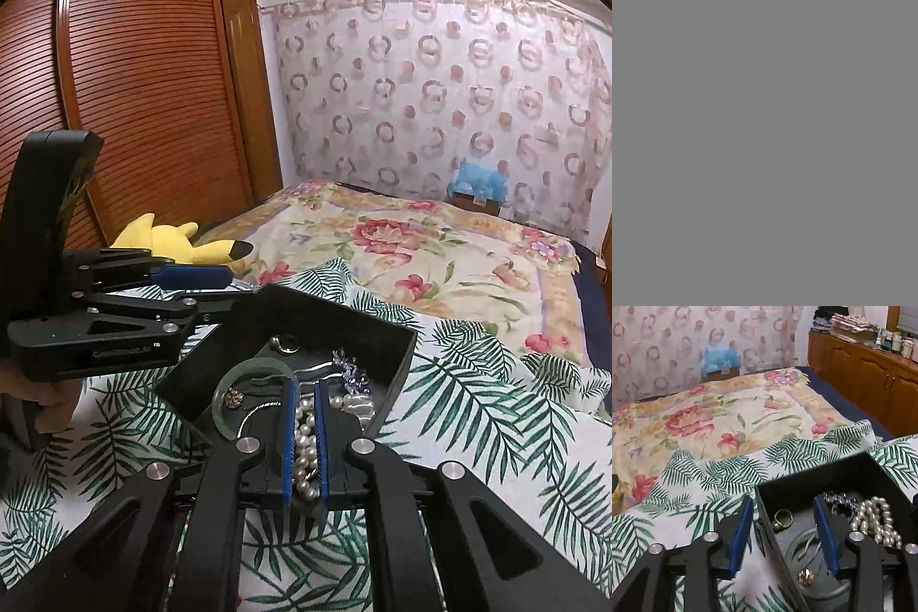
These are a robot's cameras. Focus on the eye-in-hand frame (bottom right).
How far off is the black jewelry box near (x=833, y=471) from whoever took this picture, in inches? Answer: Approximately 7.3 in.
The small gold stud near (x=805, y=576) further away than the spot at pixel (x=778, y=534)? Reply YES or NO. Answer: NO
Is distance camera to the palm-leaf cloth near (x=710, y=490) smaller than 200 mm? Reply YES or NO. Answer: NO
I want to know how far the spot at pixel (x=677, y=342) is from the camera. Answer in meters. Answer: 1.396 m.
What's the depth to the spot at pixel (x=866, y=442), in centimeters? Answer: Maybe 57.2 cm.
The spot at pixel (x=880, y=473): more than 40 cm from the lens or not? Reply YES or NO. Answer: NO
